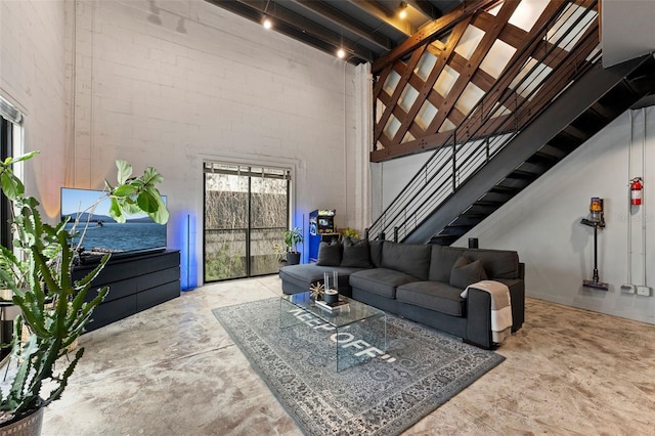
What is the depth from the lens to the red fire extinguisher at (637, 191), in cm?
352.5
